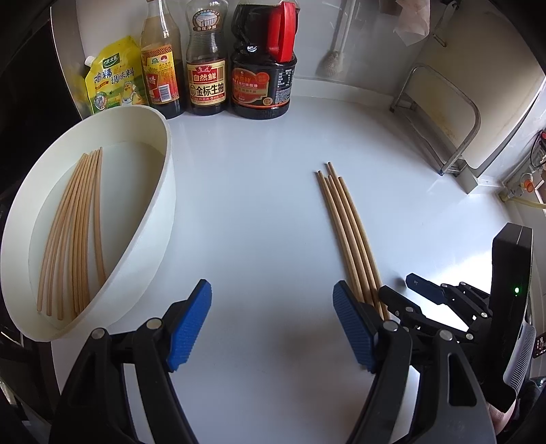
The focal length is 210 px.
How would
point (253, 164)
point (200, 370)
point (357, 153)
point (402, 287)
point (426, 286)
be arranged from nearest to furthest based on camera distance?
1. point (200, 370)
2. point (426, 286)
3. point (402, 287)
4. point (253, 164)
5. point (357, 153)

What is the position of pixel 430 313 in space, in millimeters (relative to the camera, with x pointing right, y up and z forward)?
(193, -103, 187)

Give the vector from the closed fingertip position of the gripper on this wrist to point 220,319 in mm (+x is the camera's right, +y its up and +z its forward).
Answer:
(-46, -46, 40)

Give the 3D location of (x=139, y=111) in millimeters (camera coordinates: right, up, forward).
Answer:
(-163, 144, 189)

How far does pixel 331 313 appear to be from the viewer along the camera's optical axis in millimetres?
183

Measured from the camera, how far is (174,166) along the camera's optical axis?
0.247 m

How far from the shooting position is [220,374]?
147 millimetres

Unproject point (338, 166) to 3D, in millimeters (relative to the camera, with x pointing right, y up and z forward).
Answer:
(92, 87, 274)

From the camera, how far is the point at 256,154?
268 millimetres

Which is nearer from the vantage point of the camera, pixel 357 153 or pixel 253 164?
pixel 253 164

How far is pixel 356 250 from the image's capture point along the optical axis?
0.211 m

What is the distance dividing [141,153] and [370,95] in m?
0.469

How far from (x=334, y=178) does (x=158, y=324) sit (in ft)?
0.817

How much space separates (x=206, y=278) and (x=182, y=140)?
21.0 cm

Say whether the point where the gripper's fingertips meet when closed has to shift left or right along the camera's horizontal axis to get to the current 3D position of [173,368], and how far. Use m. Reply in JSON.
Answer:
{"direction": "left", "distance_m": 0.038}

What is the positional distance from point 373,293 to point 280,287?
0.320ft

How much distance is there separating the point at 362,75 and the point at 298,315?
0.468 meters

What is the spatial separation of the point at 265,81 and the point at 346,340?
13.14 inches

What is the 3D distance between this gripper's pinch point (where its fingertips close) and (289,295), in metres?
0.066

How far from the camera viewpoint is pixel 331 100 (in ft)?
1.225

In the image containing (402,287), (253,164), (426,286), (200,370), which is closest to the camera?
(200,370)

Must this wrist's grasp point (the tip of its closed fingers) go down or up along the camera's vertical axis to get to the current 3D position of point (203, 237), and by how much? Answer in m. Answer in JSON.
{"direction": "up", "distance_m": 0.026}

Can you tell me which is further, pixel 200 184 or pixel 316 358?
pixel 200 184

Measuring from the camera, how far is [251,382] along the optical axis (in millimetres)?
147

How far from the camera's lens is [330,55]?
0.964 feet

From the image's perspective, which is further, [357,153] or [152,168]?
[357,153]

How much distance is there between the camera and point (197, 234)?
20.7cm
